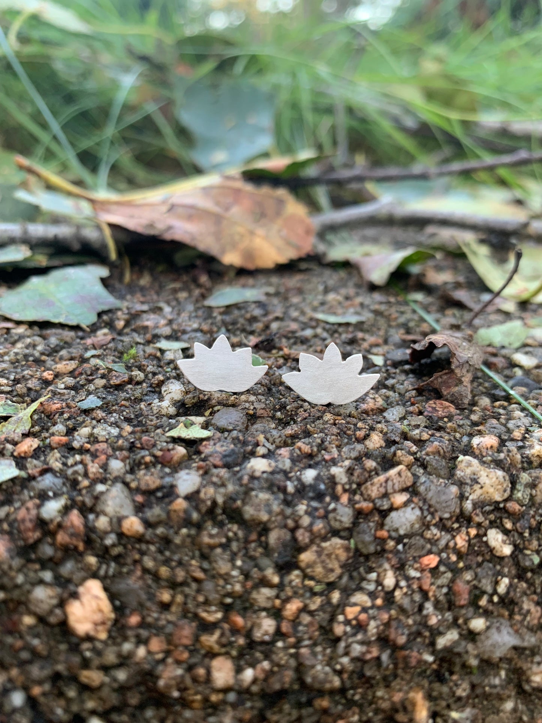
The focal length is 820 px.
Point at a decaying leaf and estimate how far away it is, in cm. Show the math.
Pixel: (206, 217)
Edges: (19, 167), (312, 236)
Span in the image = √((312 - 19)² + (236 - 167)²) = 301 px
Actual span ≈ 5.7 cm
Depth = focal length · actual span / span in the image = 820 · 5.7 / 301 = 15.5 cm
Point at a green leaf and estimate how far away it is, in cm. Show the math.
Pixel: (227, 122)
Edges: (177, 118), (272, 126)
Span in the image = √((272 - 177)² + (126 - 118)²) = 95 px
Actual span ≈ 2.2 cm
Depth = focal length · actual span / span in the image = 820 · 2.2 / 95 = 19.0 cm
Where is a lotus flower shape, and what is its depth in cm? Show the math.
Pixel: (330, 378)
Edges: (283, 378), (379, 377)
Span in the image = √((379 - 283)² + (378 - 377)²) = 96 px
Actual span ≈ 1.4 cm
Depth = focal length · actual span / span in the image = 820 · 1.4 / 96 = 12.0 cm
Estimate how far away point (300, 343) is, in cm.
13.5
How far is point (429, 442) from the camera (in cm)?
11.7
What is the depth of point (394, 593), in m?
0.109
